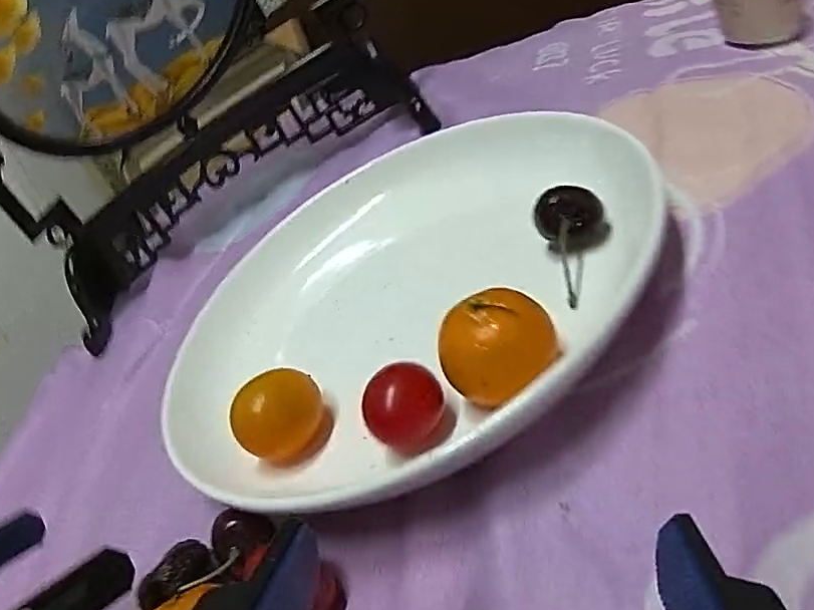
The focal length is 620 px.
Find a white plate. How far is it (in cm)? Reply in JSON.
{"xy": [351, 287], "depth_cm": 33.2}
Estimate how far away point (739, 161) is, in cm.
26.8
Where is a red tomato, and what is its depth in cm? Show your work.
Pixel: (401, 404)
Edge pixels: (374, 435), (434, 376)
Apparent size = √((434 - 374)² + (435 - 376)²) = 84 px
Actual size ≈ 2.9 cm
Depth = focal length × actual size / apparent size = 620 × 2.9 / 84 = 21.4 cm
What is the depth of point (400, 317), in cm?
29.0
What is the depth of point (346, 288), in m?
0.33
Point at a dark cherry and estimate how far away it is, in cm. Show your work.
Pixel: (569, 214)
Edge pixels: (534, 218), (605, 218)
Apparent size = 605 - 534 = 71 px
Actual size ≈ 3.0 cm
Depth = focal length × actual size / apparent size = 620 × 3.0 / 71 = 26.2 cm
